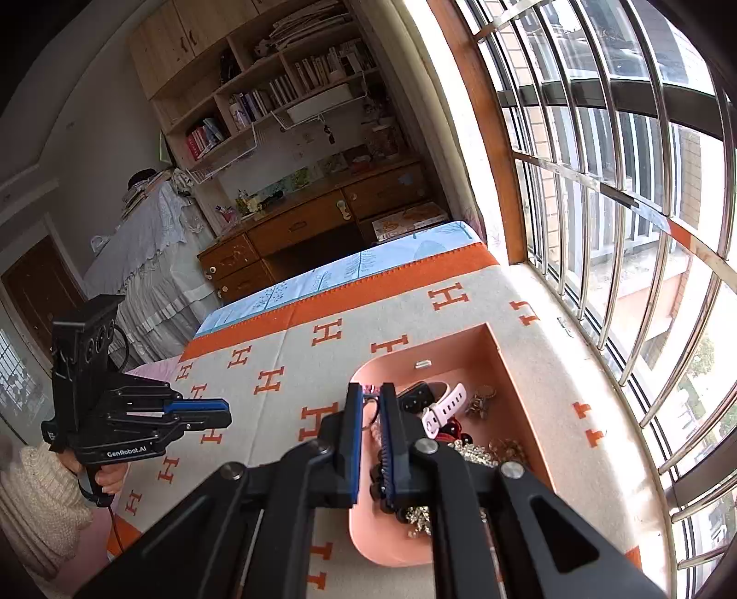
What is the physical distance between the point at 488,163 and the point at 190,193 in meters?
1.519

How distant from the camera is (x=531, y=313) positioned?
0.915ft

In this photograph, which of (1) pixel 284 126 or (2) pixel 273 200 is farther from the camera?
(2) pixel 273 200

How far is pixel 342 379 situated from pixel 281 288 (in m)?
0.352

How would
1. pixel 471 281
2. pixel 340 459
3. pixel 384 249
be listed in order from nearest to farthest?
1. pixel 340 459
2. pixel 471 281
3. pixel 384 249

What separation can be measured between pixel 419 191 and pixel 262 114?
0.971 metres

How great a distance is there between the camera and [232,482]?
0.060 metres

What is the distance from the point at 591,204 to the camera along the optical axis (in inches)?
16.55

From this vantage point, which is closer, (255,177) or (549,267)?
(549,267)

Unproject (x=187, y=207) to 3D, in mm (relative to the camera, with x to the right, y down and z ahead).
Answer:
(-1056, -635, 1291)

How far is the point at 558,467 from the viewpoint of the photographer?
0.504ft

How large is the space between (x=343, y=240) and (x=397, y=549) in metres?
1.308

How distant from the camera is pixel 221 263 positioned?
1.279 metres

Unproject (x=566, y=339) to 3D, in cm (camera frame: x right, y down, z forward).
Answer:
(52.1, 5.8, 61.1)

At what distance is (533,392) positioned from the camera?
0.212 metres

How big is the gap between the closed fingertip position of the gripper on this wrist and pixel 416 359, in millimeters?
132

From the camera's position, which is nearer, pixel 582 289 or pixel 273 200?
pixel 582 289

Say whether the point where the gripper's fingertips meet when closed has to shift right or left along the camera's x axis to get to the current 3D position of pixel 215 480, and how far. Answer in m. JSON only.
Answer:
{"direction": "left", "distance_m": 0.044}

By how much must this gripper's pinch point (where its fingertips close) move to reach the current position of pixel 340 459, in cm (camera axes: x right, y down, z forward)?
(-1.0, 0.6, -5.3)

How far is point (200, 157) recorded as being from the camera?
117.6 centimetres

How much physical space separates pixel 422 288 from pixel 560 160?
49.4cm

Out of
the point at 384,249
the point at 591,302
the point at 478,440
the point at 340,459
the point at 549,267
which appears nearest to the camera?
the point at 340,459

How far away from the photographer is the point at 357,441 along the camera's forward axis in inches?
3.31

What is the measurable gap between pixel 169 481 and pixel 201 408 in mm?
227

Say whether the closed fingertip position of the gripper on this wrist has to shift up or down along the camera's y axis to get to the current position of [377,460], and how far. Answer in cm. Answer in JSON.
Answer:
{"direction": "down", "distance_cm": 8.3}

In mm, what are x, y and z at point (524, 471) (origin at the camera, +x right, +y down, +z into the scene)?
(43, 43, 61)

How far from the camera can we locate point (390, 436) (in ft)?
0.278
